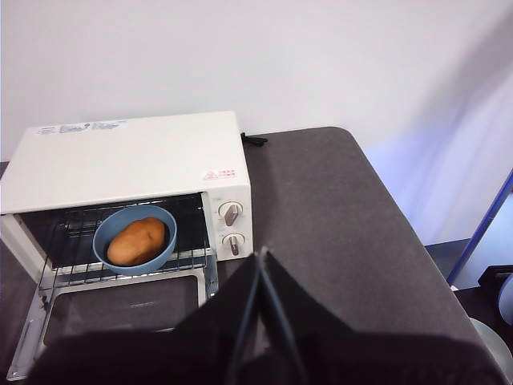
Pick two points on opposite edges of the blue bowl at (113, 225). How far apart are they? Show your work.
Actual size ~ 10.2 cm
Edge pixels: (131, 206), (138, 274)
Size in the image = sqrt((138 - 131)**2 + (274 - 206)**2) = 68 px
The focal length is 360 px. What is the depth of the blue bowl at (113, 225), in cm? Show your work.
Distance = focal length * actual size / size in the image = 360 * 10.2 / 68 = 54.0 cm
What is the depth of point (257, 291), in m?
0.111
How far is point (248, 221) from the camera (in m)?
0.574
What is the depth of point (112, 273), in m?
0.609
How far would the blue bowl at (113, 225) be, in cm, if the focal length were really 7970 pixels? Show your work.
Distance = focal length * actual size / size in the image = 7970 * 10.2 / 68 = 1195.5 cm
